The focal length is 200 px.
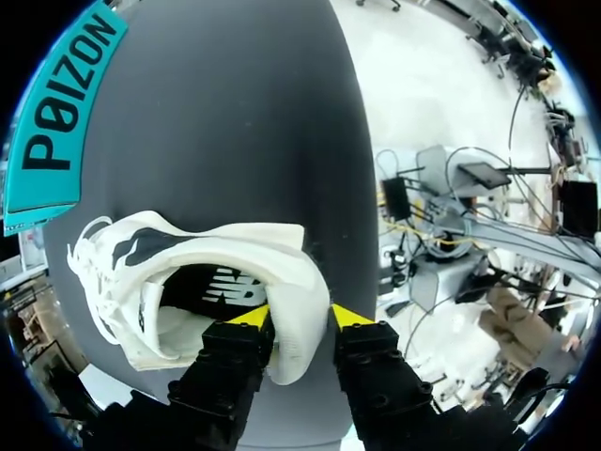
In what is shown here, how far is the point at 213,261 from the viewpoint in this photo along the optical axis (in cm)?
9.0

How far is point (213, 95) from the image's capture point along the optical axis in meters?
0.154

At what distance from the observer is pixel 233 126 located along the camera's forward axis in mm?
162

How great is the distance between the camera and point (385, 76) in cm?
85.2

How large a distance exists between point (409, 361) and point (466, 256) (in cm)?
99.5

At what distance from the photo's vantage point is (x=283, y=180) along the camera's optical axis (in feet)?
0.564

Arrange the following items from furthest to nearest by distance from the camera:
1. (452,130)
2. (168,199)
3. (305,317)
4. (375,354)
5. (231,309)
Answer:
1. (452,130)
2. (168,199)
3. (231,309)
4. (305,317)
5. (375,354)

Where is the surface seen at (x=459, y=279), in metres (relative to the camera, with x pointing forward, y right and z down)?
(0.699, 0.755, 0.232)

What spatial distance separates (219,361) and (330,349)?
17.4cm

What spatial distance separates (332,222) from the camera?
0.180m

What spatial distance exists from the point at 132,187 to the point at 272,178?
6.50 inches

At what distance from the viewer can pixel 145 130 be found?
0.498 feet

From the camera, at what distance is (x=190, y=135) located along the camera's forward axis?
0.522 feet

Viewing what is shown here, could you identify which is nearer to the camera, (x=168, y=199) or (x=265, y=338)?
(x=265, y=338)

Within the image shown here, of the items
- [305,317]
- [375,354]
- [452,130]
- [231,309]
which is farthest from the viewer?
[452,130]

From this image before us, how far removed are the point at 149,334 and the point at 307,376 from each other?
0.207m

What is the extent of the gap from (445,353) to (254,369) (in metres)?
2.073

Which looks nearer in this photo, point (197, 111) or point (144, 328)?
point (144, 328)

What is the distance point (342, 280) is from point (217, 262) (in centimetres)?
13.3

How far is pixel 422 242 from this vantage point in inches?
33.02

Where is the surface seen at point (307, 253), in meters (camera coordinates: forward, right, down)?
(0.182, 0.006, 0.021)

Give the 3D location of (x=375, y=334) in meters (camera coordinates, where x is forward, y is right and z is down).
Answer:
(0.078, 0.034, 0.048)

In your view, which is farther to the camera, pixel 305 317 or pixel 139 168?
pixel 139 168
